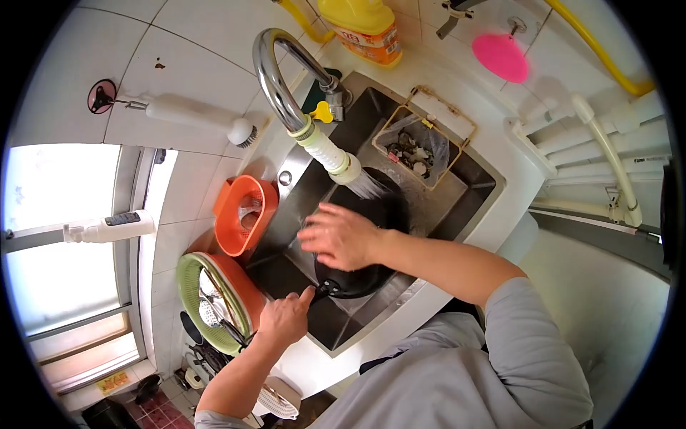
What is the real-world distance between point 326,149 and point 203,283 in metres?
0.521

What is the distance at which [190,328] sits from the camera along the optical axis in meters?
0.603

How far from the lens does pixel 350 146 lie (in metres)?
0.717

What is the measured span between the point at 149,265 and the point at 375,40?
2.499ft

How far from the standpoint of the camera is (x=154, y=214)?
1.278 feet

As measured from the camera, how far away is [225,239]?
55.7 cm

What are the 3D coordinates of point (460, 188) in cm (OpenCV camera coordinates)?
(34.0, -7.6, 56.5)

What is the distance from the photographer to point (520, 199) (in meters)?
0.357

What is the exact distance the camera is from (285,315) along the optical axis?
0.345 m

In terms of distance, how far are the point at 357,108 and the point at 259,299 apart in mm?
630

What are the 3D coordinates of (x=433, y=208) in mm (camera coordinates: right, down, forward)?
(265, -18, 602)

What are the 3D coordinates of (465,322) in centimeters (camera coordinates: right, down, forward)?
(30.7, 26.8, 43.9)

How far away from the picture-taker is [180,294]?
1.818 ft

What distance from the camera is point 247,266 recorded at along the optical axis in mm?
605

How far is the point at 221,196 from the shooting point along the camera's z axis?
1.696ft

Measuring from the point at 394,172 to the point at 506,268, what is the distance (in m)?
0.444
